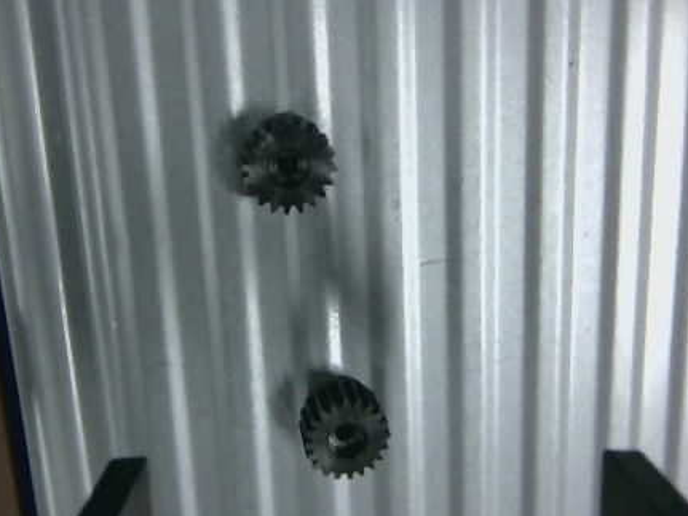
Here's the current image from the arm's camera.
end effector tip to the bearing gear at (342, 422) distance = 1.0 inches
